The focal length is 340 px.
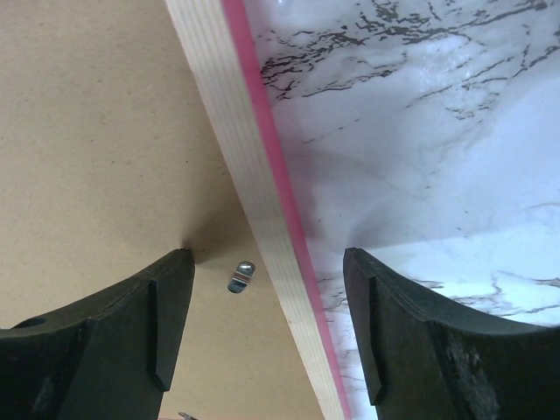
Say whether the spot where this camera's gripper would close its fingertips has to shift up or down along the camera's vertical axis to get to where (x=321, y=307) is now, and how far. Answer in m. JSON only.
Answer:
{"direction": "down", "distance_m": 0.032}

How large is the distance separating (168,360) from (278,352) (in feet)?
0.36

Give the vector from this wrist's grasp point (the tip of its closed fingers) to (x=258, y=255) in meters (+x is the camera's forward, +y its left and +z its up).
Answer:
(0.013, 0.005, -0.001)

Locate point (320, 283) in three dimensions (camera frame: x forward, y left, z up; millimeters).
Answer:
(173, -19, -36)

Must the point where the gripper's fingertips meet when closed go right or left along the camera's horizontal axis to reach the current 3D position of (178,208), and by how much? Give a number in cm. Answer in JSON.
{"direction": "left", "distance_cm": 3.9}

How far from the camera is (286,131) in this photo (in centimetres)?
12.3

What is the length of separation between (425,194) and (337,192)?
0.03 metres

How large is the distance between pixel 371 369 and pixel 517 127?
92mm

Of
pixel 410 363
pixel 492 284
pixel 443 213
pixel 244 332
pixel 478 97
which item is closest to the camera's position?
pixel 410 363

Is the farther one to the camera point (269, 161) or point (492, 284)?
point (492, 284)

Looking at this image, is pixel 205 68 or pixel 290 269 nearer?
pixel 205 68

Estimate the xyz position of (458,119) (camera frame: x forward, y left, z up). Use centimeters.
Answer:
(11.2, -5.8, 3.0)

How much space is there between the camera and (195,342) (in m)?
0.21

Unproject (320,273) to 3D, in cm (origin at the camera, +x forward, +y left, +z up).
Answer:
(16.9, -1.9, -3.0)

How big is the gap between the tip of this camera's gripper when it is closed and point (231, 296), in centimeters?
4.6

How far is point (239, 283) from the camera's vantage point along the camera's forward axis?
0.17 m

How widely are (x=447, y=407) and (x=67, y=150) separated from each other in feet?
0.49

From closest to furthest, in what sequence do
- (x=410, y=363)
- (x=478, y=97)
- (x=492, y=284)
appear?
(x=410, y=363)
(x=478, y=97)
(x=492, y=284)

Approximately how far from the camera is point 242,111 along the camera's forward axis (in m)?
0.12

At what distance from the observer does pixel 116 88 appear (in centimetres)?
11.7

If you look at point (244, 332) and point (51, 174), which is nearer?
point (51, 174)

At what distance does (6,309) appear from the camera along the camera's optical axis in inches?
8.22

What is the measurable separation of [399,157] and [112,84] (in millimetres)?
103

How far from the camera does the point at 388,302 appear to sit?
8.9 centimetres

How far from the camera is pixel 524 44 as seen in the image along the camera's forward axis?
0.10m

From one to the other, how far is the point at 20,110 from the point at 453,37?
149 millimetres

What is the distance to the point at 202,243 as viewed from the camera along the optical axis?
16.0 centimetres
